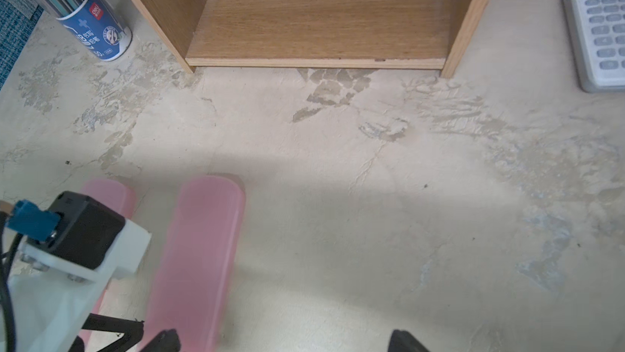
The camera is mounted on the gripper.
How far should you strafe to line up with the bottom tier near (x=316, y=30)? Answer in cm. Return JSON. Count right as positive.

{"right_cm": 3.6}

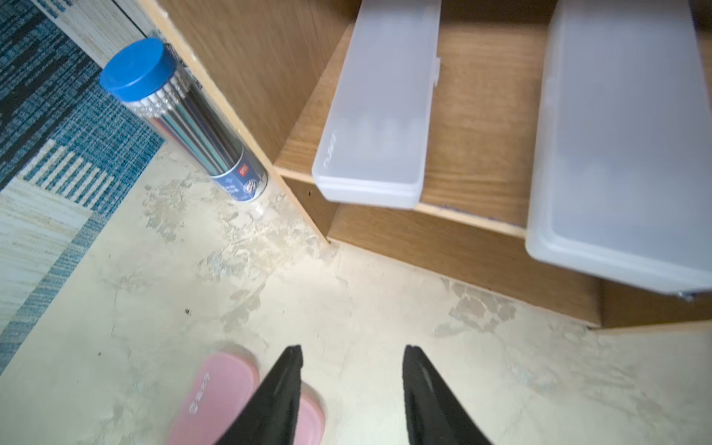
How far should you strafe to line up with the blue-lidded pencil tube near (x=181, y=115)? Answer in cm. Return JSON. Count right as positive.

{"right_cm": -18.6}

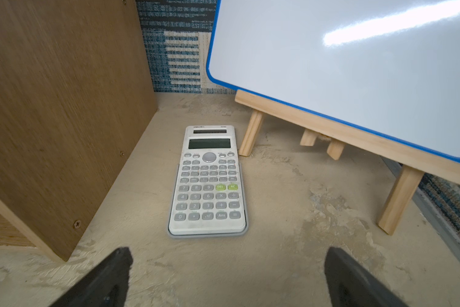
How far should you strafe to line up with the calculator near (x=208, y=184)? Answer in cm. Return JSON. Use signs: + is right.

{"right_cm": -2.5}

